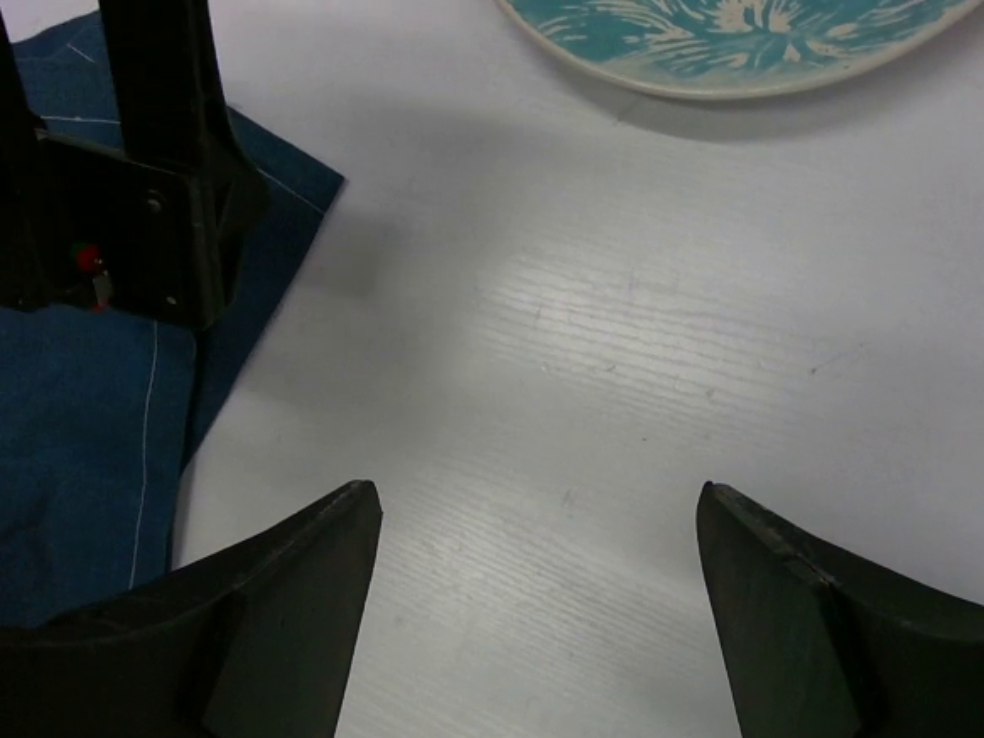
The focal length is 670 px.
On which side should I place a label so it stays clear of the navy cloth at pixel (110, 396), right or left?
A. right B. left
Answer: A
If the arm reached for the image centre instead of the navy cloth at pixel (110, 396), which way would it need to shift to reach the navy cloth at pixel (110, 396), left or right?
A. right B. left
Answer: B
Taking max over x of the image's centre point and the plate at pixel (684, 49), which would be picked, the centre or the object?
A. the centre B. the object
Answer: B
